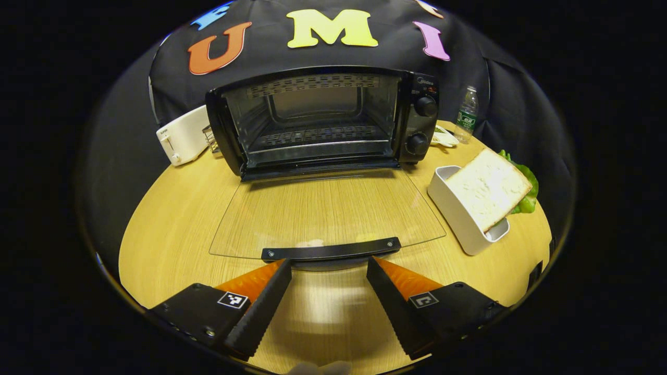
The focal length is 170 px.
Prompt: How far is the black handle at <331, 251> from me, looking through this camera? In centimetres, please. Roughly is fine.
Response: Its depth is about 15 centimetres.

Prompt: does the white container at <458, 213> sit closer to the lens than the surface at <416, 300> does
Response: No

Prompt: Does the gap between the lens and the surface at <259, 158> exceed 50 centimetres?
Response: No

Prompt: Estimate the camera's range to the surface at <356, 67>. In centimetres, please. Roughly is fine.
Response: Roughly 15 centimetres from the viewpoint.

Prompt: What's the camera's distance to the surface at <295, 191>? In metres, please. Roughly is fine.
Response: That's 0.25 metres.

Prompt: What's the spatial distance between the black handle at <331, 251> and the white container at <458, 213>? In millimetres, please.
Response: Somewhere around 162 millimetres.

